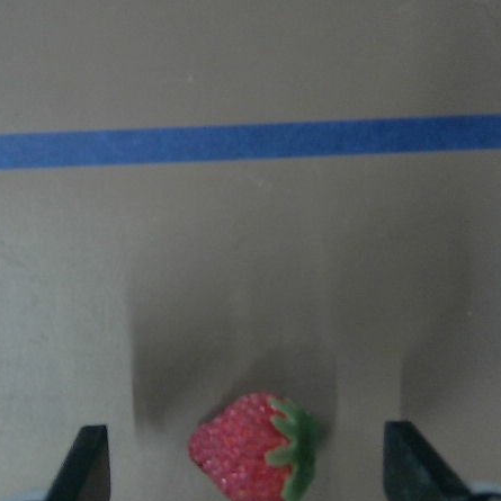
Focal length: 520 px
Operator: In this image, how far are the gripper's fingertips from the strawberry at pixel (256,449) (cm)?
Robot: 2.3 centimeters
